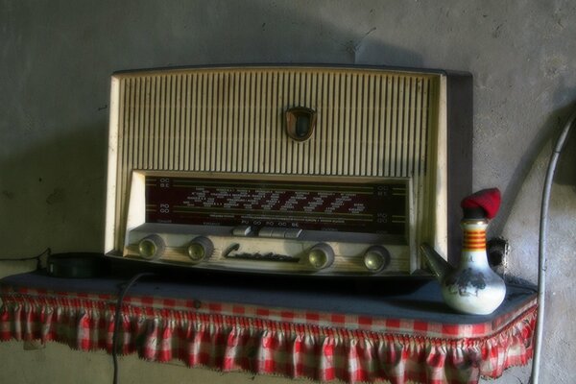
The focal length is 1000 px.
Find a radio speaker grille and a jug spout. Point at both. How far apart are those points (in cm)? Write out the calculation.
Radio speaker grille: at (256, 125), depth: about 135.2 cm
Jug spout: at (436, 262), depth: about 123.5 cm
Gap across the image: about 28.7 cm
Depth gap = 135.2 - 123.5 = 11.7 cm
Distance = sqrt(gap across the image^2 + depth gap^2) = sqrt(28.7^2 + 11.7^2) = 31.0 cm
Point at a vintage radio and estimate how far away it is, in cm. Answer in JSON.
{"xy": [287, 167], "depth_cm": 133.2}
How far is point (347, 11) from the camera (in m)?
1.54
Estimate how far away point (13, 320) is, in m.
1.40
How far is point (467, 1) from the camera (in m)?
1.47
